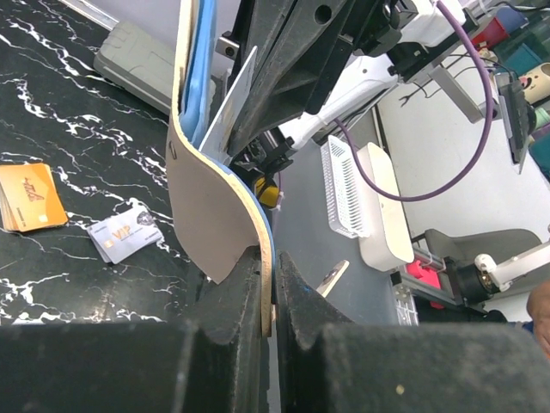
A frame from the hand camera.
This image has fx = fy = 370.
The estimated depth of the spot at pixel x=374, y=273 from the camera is 87.4 centimetres.
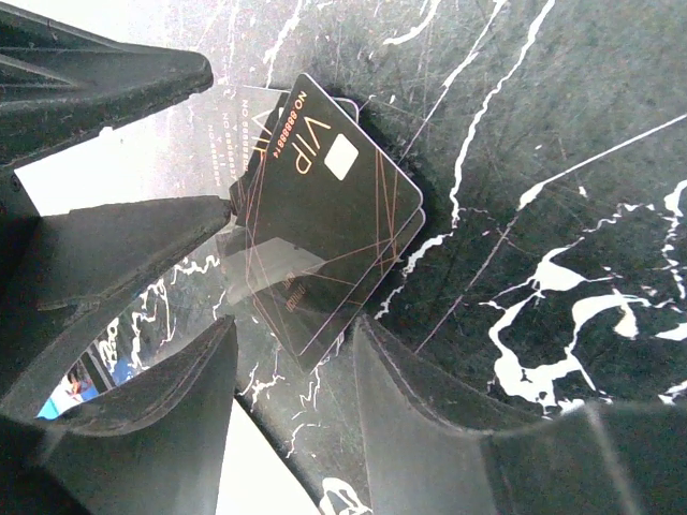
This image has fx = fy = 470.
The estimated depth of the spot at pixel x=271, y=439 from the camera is 22.1 centimetres.
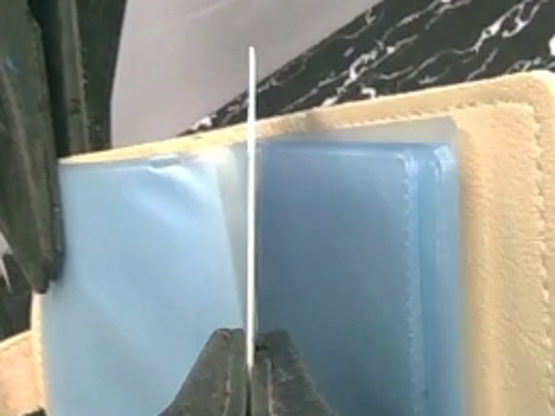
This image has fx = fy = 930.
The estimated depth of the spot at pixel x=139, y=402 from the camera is 18.5 centimetres.
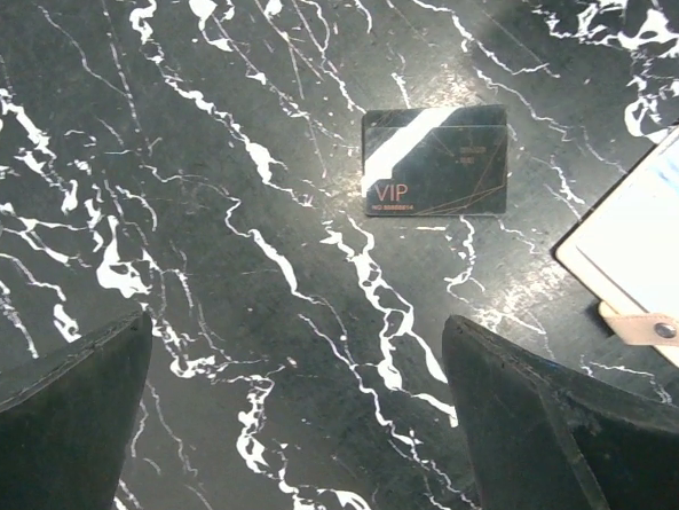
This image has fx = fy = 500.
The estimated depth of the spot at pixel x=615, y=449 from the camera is 7.1 centimetres.
